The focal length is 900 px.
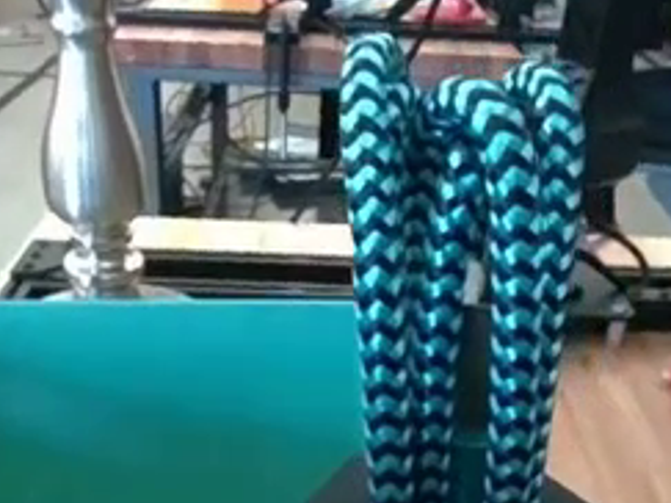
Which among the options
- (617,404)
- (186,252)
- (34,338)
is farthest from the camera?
(186,252)

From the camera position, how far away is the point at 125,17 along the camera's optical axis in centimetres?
189.1

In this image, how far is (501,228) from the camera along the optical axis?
71 mm

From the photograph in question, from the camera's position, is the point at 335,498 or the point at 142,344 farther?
the point at 142,344

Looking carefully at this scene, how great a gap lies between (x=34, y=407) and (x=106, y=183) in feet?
0.531

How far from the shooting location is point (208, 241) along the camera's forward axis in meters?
0.779

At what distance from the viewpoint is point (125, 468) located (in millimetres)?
422

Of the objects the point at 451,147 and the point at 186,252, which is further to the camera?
the point at 186,252

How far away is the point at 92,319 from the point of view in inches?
15.71

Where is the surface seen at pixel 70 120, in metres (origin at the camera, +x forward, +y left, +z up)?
(0.512, 0.147, 0.072)

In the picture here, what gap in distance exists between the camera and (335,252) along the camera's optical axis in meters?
0.769

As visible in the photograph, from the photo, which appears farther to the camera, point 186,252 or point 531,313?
point 186,252

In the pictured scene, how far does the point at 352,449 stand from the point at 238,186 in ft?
8.886

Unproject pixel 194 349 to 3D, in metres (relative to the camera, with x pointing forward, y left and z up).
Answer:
(0.408, 0.064, -0.045)

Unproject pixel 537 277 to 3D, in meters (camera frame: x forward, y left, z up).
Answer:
(0.072, -0.016, -0.002)

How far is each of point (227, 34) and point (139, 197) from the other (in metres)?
1.337

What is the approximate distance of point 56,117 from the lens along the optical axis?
0.514 m

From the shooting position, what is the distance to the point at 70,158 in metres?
0.518

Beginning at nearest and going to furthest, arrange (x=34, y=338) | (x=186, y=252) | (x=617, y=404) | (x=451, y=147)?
1. (x=451, y=147)
2. (x=34, y=338)
3. (x=617, y=404)
4. (x=186, y=252)

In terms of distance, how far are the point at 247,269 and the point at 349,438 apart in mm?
318

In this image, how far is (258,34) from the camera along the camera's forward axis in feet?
5.990

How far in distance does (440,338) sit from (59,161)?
18.82 inches

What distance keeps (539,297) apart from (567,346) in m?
0.619
